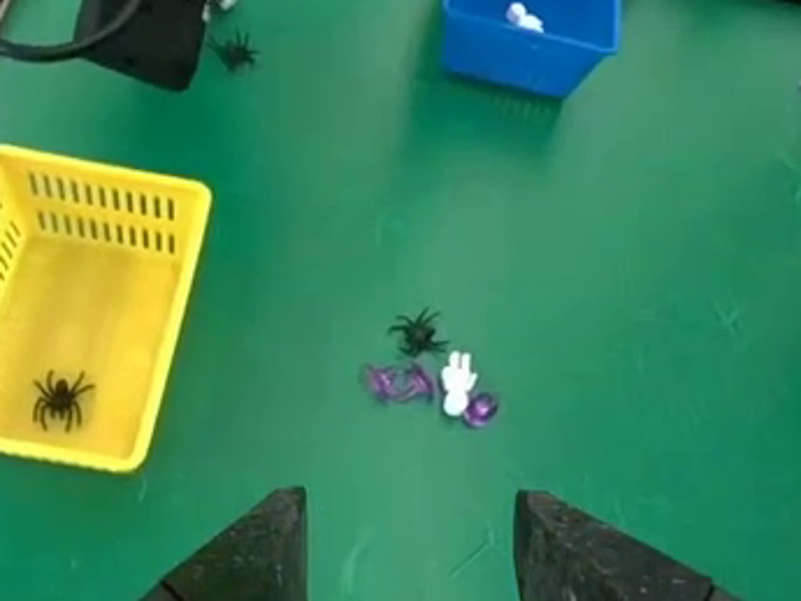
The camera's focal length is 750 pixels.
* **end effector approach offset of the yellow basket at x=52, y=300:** 293 millimetres
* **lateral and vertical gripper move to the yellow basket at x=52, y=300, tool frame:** 166 millimetres to the left / 35 millimetres down
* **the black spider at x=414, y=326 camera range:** 425 millimetres
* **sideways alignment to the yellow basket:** 166 millimetres to the left
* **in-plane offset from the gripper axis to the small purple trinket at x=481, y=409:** 63 millimetres to the right / 94 millimetres down
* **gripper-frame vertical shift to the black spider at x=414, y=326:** 55 millimetres down
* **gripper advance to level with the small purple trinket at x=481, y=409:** 285 millimetres
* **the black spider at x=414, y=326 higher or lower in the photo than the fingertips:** higher
